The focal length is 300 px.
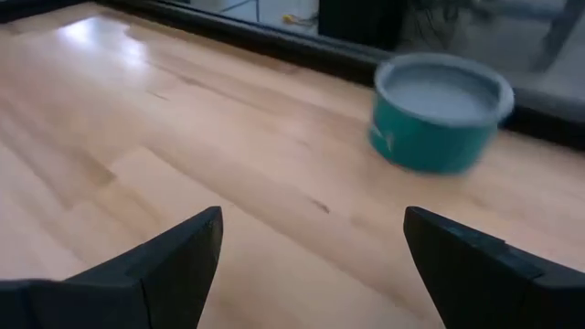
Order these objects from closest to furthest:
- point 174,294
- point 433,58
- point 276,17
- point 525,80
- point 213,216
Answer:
point 174,294 < point 213,216 < point 433,58 < point 525,80 < point 276,17

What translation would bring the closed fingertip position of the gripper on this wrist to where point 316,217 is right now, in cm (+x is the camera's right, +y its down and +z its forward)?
(0.1, 0.5, 2.9)

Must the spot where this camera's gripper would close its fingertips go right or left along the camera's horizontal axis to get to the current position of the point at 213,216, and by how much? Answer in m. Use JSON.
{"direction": "left", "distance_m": 0.035}

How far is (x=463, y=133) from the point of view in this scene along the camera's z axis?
0.14m

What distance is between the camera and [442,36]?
228.1cm

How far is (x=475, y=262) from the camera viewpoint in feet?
0.24

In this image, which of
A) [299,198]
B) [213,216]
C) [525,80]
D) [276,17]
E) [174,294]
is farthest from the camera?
[276,17]

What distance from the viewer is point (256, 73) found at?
242 millimetres

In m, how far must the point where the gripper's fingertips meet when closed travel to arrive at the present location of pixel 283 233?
0.03

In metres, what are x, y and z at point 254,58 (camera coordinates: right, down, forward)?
(-0.033, -0.096, 0.263)

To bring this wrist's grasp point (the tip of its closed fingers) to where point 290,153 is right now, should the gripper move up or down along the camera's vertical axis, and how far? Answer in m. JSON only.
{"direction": "up", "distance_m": 0.026}

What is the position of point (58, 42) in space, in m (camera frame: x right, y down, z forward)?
(-0.236, -0.126, 0.297)

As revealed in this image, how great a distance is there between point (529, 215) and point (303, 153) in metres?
0.11

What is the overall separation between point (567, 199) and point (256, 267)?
0.15m

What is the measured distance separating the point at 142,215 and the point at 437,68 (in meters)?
0.18

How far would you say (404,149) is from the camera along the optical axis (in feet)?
0.50

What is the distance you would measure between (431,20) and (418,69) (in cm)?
270.7

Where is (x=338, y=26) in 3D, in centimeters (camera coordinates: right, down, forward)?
(35.1, -104.0, 219.9)

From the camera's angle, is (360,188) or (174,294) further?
(360,188)

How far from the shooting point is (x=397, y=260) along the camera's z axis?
12.1 cm

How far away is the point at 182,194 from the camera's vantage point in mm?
150

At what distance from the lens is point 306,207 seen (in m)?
0.14

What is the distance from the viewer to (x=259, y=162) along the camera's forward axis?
0.547 feet

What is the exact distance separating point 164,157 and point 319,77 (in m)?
0.13

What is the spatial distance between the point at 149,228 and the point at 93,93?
0.490ft

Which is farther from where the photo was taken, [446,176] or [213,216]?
[446,176]

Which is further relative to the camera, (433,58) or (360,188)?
(433,58)
